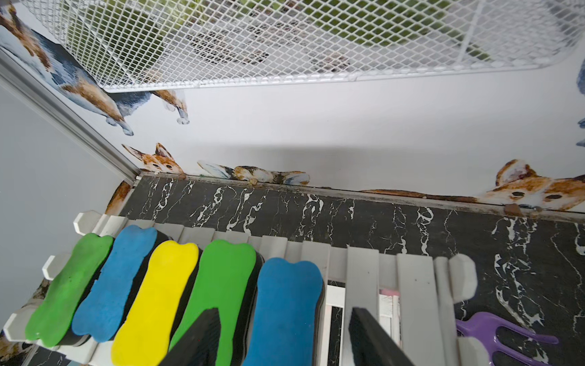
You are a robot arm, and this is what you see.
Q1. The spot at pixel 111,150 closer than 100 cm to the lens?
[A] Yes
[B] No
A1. A

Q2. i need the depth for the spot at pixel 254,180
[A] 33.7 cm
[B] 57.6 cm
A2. B

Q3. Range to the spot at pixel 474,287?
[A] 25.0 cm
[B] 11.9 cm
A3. B

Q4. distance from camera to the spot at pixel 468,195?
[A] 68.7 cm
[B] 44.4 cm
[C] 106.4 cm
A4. B

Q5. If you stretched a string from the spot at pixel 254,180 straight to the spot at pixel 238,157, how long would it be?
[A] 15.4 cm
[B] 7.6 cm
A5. B

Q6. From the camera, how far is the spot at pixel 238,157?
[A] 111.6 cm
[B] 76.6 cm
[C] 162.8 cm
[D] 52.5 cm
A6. D

